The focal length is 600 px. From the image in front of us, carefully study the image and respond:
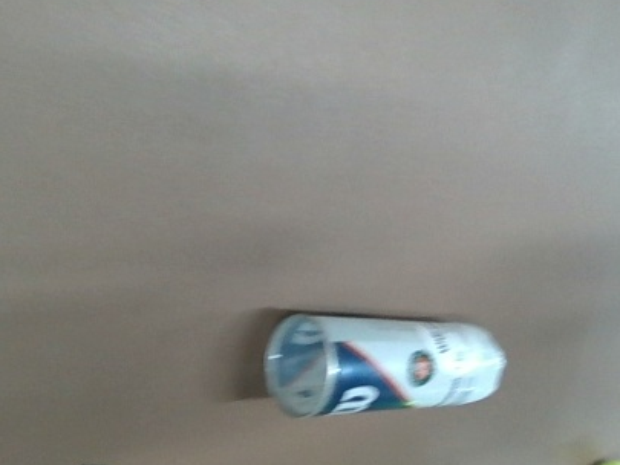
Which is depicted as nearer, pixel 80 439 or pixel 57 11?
pixel 57 11

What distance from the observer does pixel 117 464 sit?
0.406m

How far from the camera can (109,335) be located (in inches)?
14.93

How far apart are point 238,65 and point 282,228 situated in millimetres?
117

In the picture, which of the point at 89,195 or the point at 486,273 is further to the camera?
the point at 486,273

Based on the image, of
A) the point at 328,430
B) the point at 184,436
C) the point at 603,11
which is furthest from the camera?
the point at 603,11

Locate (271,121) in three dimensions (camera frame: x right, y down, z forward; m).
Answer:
(-0.025, -0.073, 0.404)

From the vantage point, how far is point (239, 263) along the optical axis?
0.420m

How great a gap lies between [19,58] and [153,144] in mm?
83

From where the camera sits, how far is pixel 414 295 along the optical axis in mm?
533

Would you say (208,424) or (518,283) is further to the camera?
(518,283)

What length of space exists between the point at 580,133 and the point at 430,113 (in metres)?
0.218

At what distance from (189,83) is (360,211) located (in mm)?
170

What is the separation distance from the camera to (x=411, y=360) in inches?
17.84

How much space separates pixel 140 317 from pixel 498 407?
456 mm

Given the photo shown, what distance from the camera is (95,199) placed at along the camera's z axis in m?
0.353

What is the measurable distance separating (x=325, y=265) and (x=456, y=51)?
0.200 m

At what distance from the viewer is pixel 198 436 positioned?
0.440m

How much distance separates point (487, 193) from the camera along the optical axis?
551mm

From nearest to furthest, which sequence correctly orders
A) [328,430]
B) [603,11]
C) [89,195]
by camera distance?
[89,195], [328,430], [603,11]

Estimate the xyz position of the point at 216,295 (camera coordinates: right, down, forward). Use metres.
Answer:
(-0.066, 0.045, 0.417)

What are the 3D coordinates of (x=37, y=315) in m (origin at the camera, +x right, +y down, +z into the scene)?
(-0.162, 0.050, 0.351)

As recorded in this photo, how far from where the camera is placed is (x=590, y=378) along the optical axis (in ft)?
2.548
